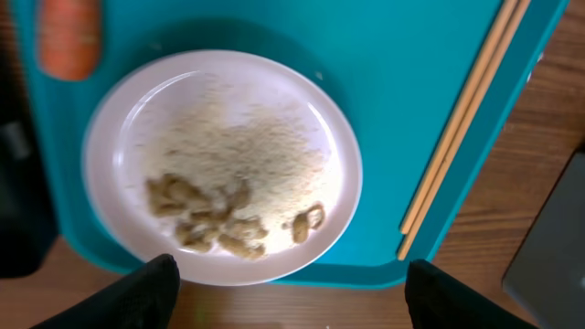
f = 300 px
Toward which side of the frame must the teal tray at <390, 49> be moved to get to the white bowl at <159, 90>? Say left or right. -> left
Image-space vertical direction of the white bowl at <159, 90> relative to the orange carrot: up or down? -> down
Is the gripper currently left of the orange carrot? -> no
